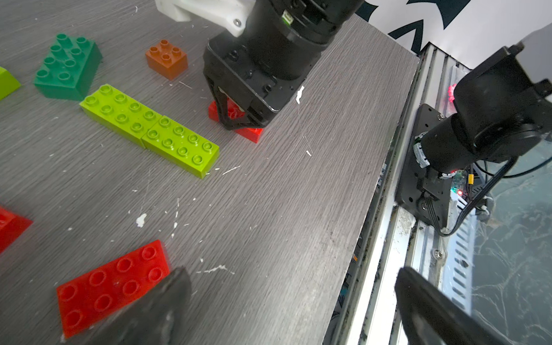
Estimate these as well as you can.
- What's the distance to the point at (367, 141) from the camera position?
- ~12 inches
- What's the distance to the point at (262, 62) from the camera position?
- ~6 inches
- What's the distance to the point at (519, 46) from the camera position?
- ~7 inches
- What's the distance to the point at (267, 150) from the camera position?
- ~10 inches
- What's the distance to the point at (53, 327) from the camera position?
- ~7 inches
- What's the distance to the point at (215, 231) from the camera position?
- ~8 inches
